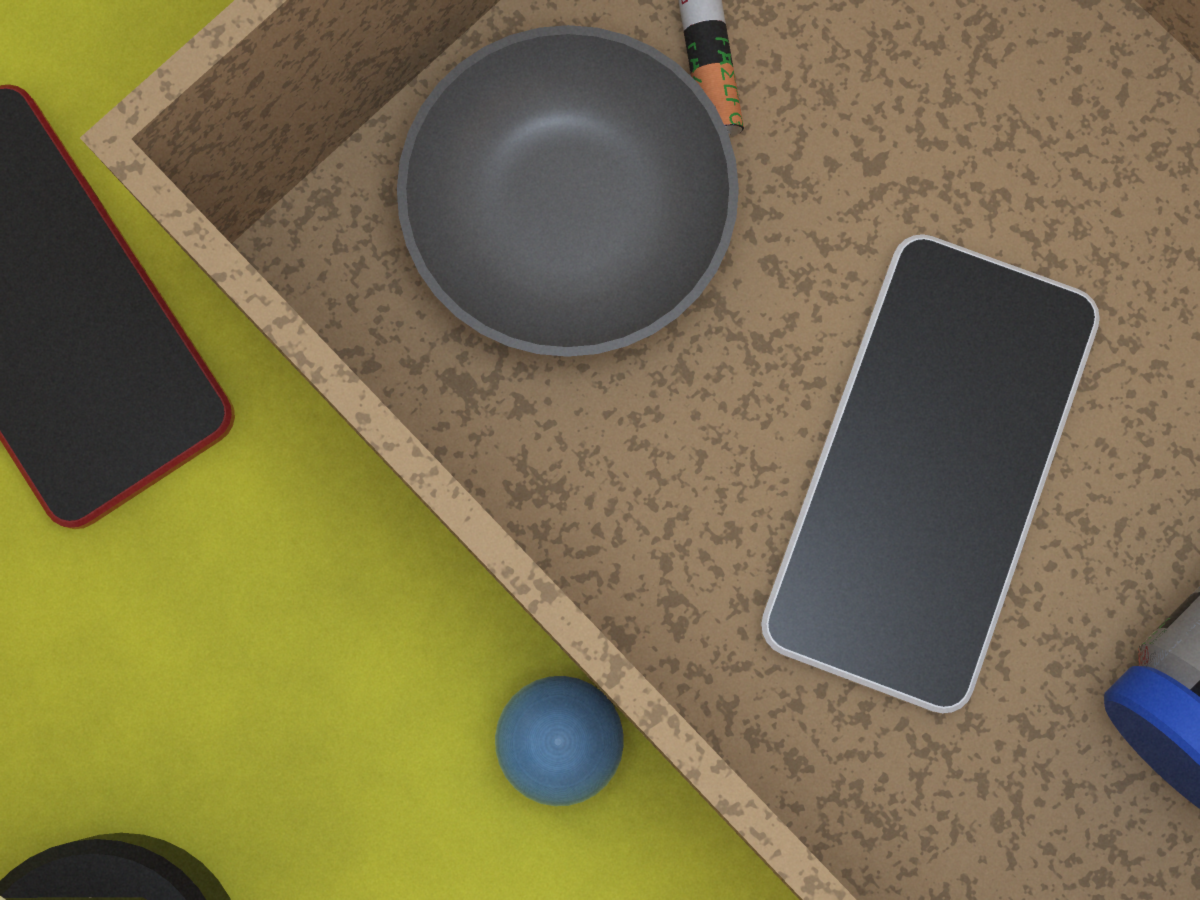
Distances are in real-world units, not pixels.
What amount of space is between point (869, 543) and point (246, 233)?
0.749 feet

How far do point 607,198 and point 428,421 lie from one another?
9.4 centimetres

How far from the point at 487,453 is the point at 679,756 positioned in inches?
6.32

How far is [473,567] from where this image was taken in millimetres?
575

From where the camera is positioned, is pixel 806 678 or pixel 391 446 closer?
pixel 391 446

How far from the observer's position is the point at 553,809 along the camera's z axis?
0.564 metres

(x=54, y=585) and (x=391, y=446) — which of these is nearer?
(x=391, y=446)

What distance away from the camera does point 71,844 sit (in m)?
0.531

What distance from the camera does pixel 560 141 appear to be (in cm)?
58.8

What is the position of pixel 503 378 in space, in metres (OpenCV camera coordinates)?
(-0.032, -0.023, 0.581)

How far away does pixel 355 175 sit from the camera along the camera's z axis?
59.1 centimetres

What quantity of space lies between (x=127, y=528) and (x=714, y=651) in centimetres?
19.5

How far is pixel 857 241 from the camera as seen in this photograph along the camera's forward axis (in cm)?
58.7

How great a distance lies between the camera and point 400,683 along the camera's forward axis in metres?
0.570

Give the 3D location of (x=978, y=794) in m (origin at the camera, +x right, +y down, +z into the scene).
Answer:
(0.120, 0.109, 0.562)

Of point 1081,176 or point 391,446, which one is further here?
point 1081,176

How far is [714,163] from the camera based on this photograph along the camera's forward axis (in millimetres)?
570
